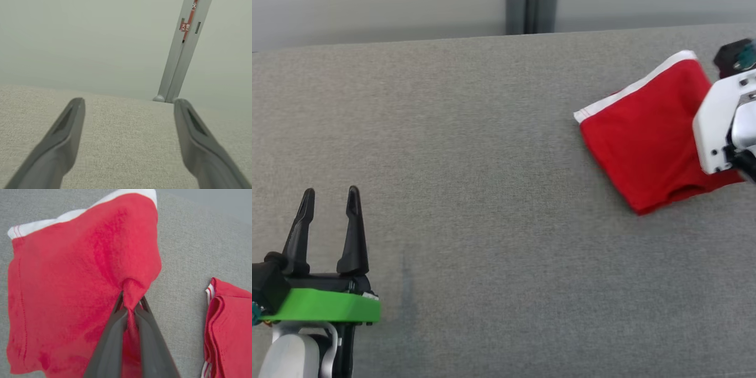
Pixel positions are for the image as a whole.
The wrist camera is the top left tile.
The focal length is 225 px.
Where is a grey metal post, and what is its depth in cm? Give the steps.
Position in the image: (180, 60)
Opposite edges: (179, 14), (203, 21)
Size in pixels = √((203 - 179)² + (21 - 14)²) = 25 px
Real size ≈ 7.6 cm
Depth = focal length × real size / size in pixels = 225 × 7.6 / 25 = 68.4 cm
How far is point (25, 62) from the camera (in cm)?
70.3
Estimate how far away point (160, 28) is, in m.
0.669
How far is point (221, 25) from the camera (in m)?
0.671
